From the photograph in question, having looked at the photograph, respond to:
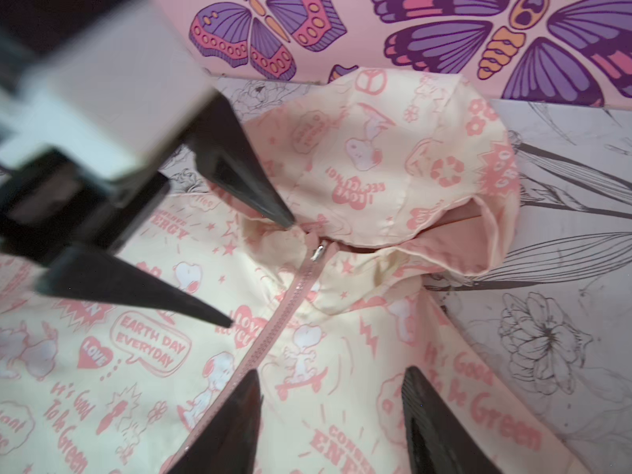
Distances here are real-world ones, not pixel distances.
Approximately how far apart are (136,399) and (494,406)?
0.270 metres

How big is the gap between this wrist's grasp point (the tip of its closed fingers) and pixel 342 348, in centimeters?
10.2

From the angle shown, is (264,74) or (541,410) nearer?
(541,410)

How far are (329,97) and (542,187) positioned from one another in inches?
8.53

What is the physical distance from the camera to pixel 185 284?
0.267 metres

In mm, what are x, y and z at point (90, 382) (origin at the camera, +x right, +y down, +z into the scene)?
(-195, 118, 245)

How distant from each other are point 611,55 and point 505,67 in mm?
90

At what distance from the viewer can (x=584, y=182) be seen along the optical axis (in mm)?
225

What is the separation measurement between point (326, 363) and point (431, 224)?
0.412 feet

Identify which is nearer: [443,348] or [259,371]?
[443,348]

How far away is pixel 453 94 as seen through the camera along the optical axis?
0.767 ft

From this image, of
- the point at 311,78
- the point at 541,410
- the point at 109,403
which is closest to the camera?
the point at 541,410

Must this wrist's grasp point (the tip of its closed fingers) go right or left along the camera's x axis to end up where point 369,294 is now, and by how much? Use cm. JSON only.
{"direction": "right", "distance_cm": 3.3}

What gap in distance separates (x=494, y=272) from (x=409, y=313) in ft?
0.299

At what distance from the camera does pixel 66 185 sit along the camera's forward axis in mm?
117

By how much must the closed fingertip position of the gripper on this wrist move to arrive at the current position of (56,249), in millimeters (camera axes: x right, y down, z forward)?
(-115, -44, 23)

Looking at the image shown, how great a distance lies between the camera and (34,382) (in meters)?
0.246

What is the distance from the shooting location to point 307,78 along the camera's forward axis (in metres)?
0.433

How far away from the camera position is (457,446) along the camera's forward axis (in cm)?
6.1

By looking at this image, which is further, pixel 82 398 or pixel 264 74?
pixel 264 74

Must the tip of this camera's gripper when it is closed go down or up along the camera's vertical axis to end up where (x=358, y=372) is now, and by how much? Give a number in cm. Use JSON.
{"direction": "down", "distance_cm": 3.6}

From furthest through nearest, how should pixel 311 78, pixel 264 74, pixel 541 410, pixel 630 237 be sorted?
pixel 264 74 → pixel 311 78 → pixel 630 237 → pixel 541 410

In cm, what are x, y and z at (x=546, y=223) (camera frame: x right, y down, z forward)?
(19.9, -1.1, 21.7)

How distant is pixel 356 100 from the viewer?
0.844ft

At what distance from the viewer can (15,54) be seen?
51 millimetres

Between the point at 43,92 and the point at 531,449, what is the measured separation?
24.2 cm

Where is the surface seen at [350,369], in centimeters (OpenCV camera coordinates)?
(2.4, 8.5, 18.5)
